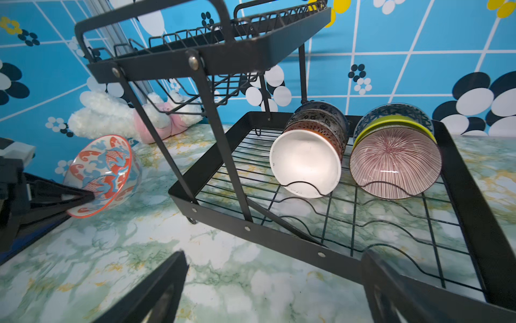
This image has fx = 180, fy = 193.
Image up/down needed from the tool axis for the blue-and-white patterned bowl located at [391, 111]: Up.
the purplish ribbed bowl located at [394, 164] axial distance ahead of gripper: 19 centimeters.
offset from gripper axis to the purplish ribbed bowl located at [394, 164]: Right: 20 centimeters, then down: 5 centimeters.
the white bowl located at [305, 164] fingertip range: 25 centimeters.
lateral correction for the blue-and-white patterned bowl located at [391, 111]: Right.
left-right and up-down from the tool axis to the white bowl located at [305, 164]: Right: 7 centimeters, then down: 7 centimeters.
